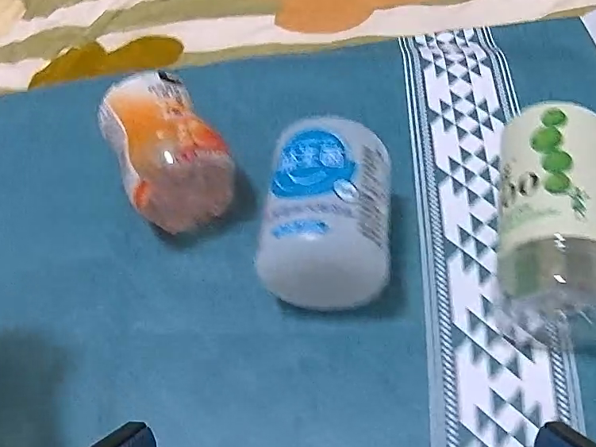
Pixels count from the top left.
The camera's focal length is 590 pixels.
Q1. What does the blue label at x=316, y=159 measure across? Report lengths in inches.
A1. 1.4 inches

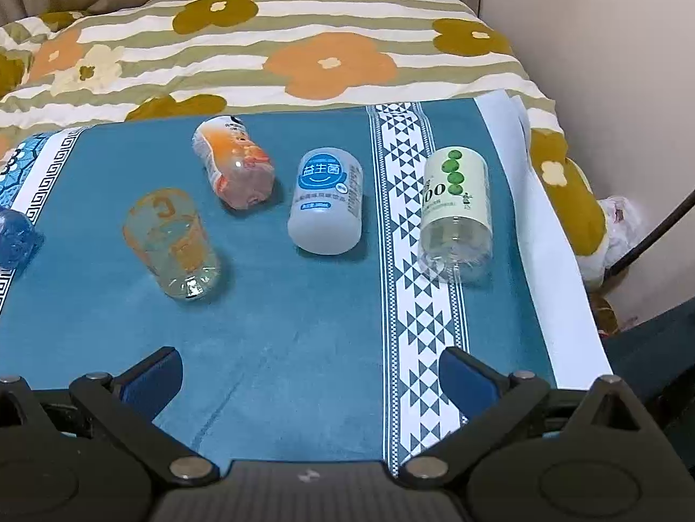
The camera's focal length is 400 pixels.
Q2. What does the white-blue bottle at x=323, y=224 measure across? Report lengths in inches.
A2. 2.2 inches

